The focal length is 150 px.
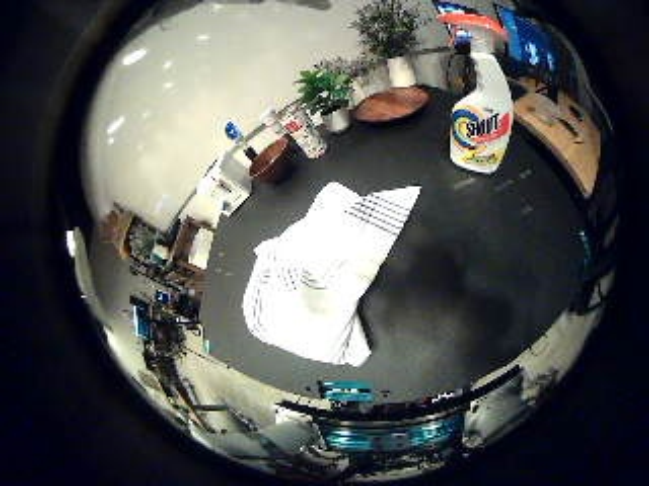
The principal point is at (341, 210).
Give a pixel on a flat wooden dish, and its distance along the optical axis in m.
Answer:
(392, 104), 0.436 m

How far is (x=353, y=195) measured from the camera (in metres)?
0.312

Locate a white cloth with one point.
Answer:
[327,268]

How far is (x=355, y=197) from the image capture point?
1.015 ft

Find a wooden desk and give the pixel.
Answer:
(562, 132)

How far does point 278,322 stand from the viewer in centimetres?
21.7

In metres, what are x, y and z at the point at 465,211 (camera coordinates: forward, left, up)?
(0.219, -0.208, -0.010)

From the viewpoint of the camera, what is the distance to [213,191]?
467 millimetres

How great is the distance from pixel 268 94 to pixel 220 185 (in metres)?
0.443

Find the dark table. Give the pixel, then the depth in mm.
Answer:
(477, 262), 172 mm

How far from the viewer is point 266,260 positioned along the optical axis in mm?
302

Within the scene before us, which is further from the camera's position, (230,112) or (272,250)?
(230,112)

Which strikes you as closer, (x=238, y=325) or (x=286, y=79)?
(x=238, y=325)

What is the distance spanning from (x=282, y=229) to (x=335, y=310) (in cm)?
25.2

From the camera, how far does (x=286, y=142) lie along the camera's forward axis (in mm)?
453

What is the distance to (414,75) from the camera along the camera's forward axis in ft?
1.461

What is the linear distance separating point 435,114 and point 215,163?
872 millimetres

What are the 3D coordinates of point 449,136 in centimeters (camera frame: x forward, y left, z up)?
(31.4, -26.3, 17.5)

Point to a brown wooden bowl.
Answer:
(270, 160)

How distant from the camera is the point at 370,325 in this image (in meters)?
0.191

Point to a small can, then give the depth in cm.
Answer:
[305,132], 41.6 cm

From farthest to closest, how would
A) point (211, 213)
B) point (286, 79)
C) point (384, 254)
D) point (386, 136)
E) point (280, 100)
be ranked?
point (211, 213), point (280, 100), point (286, 79), point (386, 136), point (384, 254)

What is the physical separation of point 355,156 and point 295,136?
0.198 meters
